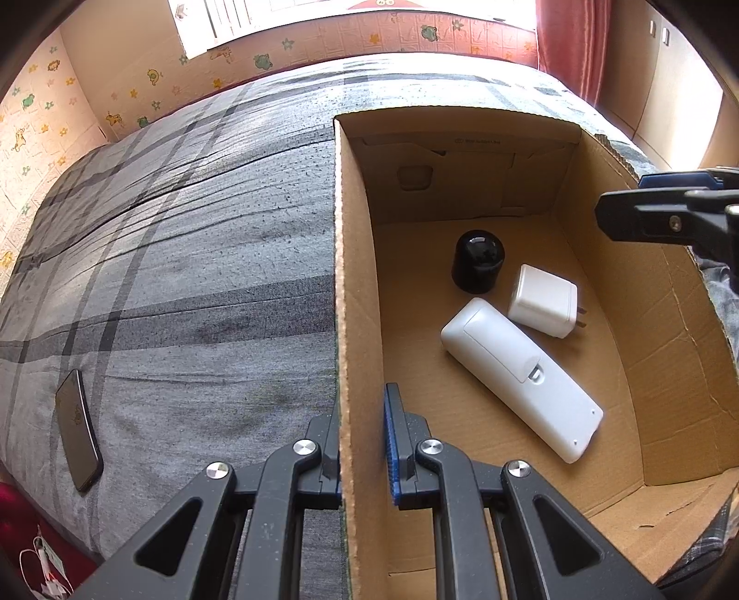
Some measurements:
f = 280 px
* **the spot at (418, 524) camera depth (mm):** 140
* **real distance the spot at (260, 367) to the spot at (418, 524) (mm):** 156
* **camera depth of the spot at (580, 173) (mm):** 178
* **dist the spot at (325, 507) to the spot at (342, 555) (mm):** 110
* **the spot at (325, 507) range from camera (mm):** 67
* **range to the spot at (267, 261) (mm):** 253
* **depth gap the spot at (391, 104) vs the spot at (342, 555) (mm):** 274
* **the spot at (260, 367) camera range (mm):** 202
